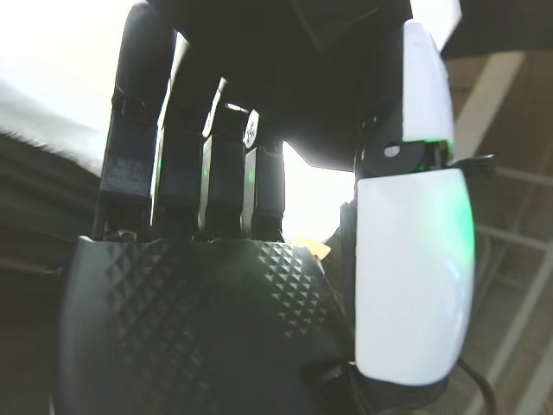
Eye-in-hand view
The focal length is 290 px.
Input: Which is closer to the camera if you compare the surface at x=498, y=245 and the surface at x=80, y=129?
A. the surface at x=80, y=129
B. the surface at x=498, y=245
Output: A.
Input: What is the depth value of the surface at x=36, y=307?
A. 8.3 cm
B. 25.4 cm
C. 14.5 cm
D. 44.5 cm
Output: D.
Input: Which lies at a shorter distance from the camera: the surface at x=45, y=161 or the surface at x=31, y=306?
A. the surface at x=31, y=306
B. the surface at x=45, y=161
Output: B.
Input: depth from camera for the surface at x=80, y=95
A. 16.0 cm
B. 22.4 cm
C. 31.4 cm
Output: C.
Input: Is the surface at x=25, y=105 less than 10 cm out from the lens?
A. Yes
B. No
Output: B.
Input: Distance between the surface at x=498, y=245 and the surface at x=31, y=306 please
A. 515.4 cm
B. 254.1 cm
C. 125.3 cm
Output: B.
